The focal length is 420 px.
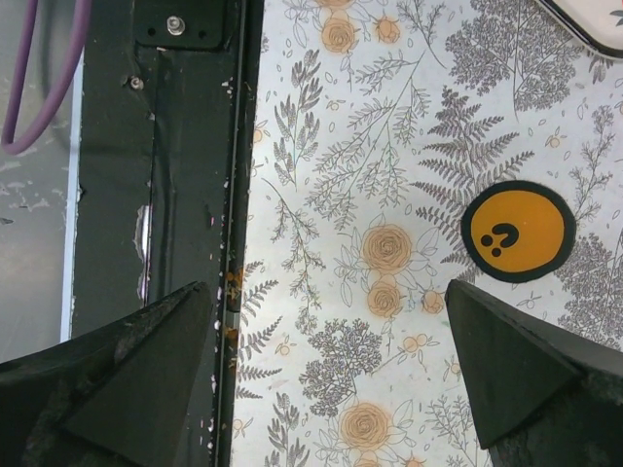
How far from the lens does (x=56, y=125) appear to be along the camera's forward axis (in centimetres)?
34.6

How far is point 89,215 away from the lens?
0.345 m

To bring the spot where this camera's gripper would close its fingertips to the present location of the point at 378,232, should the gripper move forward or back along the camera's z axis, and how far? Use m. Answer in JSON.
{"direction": "forward", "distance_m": 0.189}

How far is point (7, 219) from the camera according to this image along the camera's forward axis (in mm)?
349

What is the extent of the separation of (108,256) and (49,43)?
0.581 ft

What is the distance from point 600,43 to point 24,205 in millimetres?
469

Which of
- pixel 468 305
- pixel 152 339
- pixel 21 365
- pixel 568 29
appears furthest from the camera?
pixel 568 29

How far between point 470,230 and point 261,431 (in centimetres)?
23.7

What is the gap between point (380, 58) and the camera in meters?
0.335

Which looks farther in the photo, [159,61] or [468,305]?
[159,61]

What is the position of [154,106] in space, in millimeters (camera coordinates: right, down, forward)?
(-125, -101, 341)

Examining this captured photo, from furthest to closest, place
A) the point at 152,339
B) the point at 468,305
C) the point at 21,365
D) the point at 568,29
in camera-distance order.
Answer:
1. the point at 568,29
2. the point at 468,305
3. the point at 152,339
4. the point at 21,365

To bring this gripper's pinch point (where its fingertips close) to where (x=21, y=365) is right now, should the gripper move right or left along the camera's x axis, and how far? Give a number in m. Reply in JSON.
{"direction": "left", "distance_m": 0.060}

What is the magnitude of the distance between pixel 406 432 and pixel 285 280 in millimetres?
159

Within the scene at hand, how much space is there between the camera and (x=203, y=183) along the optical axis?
0.343 metres

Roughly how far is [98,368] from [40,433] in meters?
0.016

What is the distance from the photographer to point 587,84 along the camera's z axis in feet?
1.073

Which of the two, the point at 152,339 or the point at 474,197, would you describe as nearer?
the point at 152,339

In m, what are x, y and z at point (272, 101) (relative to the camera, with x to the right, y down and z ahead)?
(-0.031, -0.106, 0.340)

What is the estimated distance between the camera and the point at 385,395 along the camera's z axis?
339mm

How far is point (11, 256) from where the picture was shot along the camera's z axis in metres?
0.350

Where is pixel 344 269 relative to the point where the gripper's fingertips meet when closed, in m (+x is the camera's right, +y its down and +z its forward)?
(0.021, 0.009, 0.191)

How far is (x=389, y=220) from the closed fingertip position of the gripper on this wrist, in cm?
19.9

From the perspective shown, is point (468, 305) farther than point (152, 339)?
Yes

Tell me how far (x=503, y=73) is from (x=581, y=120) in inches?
2.89

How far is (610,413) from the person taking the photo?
0.060 meters

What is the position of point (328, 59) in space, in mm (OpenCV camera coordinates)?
(14, -139, 337)
